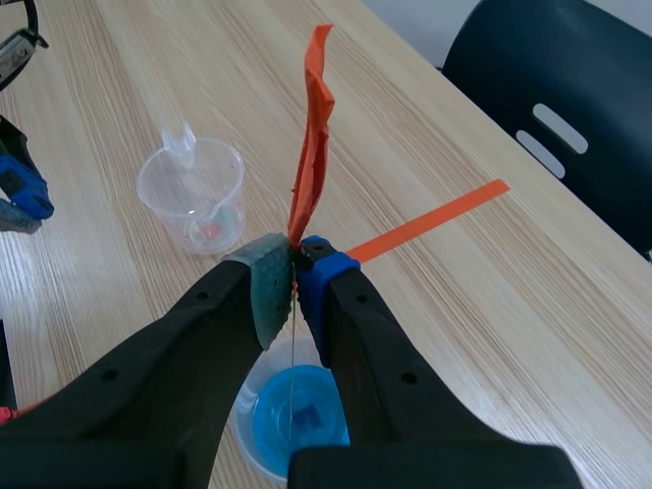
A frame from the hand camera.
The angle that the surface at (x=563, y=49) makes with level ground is 49 degrees.
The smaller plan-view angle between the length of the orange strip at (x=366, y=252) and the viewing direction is 59 degrees.
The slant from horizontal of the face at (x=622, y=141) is 73 degrees.
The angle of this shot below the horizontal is 59 degrees.
